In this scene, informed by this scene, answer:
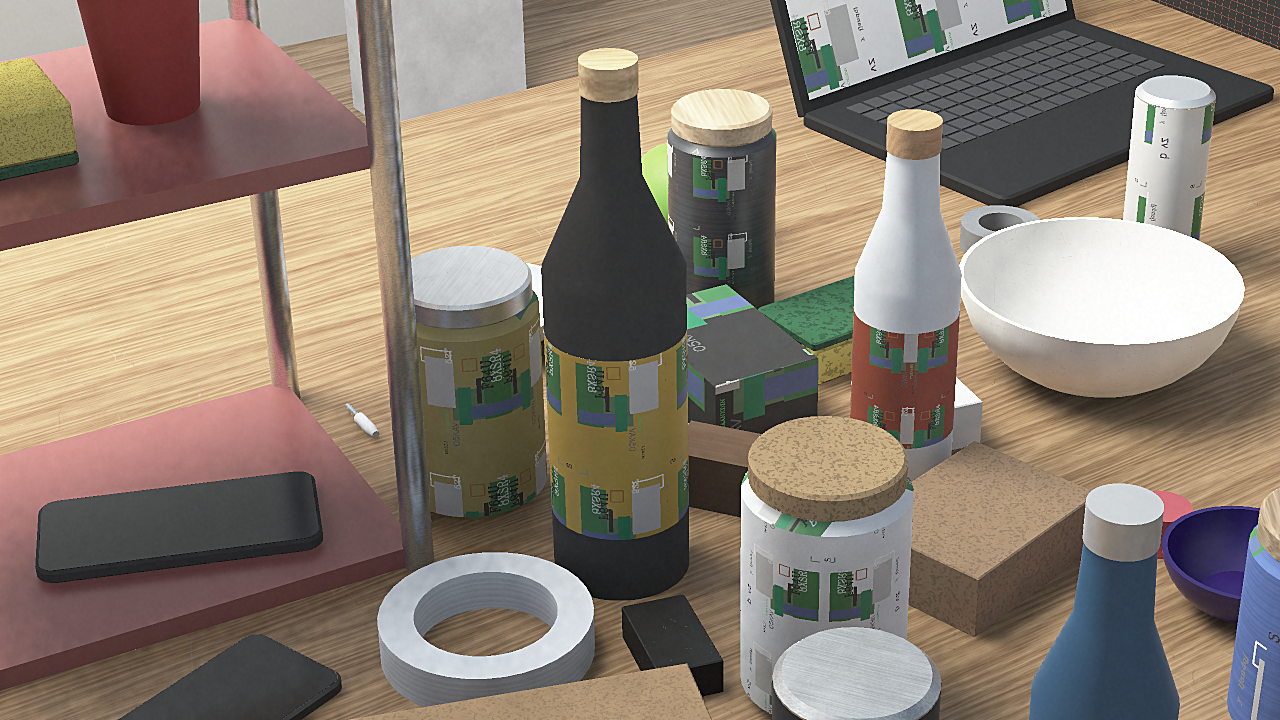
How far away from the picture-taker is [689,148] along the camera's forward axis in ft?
4.628

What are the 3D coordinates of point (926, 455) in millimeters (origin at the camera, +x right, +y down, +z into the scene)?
(165, 55, 1271)

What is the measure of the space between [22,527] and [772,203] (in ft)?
1.689

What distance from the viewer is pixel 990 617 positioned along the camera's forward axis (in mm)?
1178

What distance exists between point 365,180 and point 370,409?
0.354 m

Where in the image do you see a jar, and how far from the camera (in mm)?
(480, 381), 1232 mm

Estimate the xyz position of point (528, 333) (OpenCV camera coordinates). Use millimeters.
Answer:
(-63, -15, 1241)

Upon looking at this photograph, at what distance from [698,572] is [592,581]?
0.209 feet

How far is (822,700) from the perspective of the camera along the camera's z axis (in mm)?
952

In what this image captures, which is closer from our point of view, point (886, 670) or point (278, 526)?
point (886, 670)

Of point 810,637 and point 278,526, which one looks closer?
point 810,637

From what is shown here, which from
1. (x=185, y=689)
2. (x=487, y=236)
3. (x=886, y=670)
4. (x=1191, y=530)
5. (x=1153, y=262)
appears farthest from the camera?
(x=487, y=236)

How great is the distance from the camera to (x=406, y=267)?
1.148m

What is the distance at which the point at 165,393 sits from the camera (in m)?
1.420

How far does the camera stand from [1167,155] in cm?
148.3

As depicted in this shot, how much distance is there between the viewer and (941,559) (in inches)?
46.09

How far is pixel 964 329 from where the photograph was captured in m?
1.475

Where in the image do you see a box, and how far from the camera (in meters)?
[989, 535], 1.190 meters

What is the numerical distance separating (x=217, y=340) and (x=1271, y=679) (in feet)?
2.431
